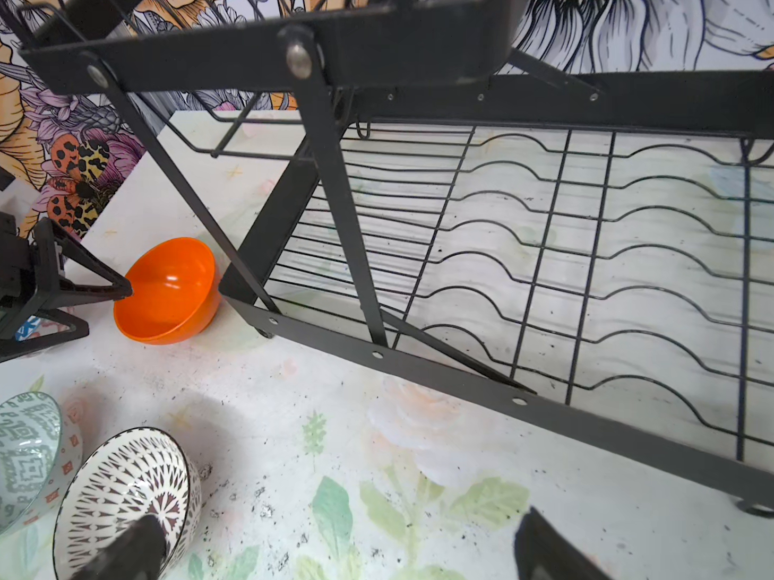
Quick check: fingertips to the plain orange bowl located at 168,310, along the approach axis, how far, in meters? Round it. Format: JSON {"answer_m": 0.30}
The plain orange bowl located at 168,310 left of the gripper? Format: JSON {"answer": true}
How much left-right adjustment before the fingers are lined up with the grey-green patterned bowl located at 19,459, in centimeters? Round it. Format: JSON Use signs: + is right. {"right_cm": -31}
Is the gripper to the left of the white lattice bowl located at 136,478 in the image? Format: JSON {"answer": false}
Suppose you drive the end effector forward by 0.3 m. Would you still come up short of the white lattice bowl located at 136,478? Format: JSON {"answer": false}
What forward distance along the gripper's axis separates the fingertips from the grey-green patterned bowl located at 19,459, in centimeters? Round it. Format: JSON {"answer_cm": 21}
